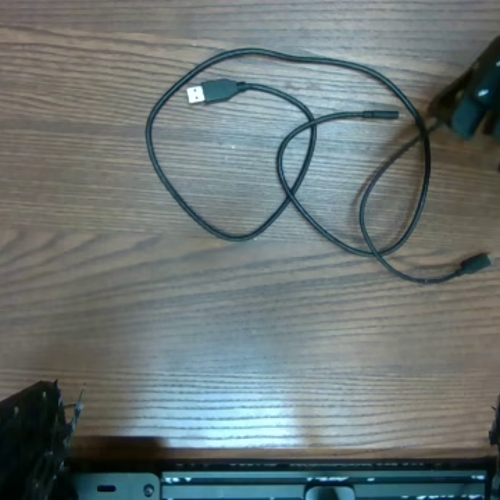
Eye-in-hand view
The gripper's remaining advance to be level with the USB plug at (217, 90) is 31.6 centimetres.
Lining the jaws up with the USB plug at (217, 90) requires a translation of 5.7 centimetres to the left and 2.8 centimetres up.
